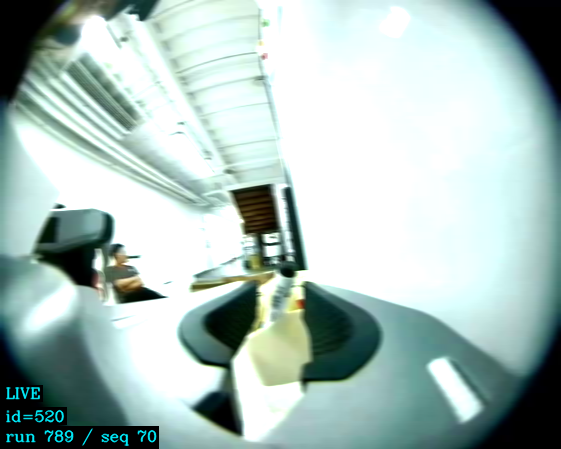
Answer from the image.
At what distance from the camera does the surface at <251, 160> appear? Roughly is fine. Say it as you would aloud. two hundred eighteen centimetres
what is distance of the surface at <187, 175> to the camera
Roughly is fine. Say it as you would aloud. two hundred twenty-nine centimetres
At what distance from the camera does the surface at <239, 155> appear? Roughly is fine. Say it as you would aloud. two hundred seventeen centimetres
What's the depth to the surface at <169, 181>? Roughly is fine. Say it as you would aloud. one hundred eighty-two centimetres
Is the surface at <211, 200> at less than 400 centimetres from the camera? yes
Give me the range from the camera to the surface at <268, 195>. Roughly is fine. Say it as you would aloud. three hundred fifty-five centimetres
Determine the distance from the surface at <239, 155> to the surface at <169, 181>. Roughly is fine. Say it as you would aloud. one hundred thirty-two centimetres
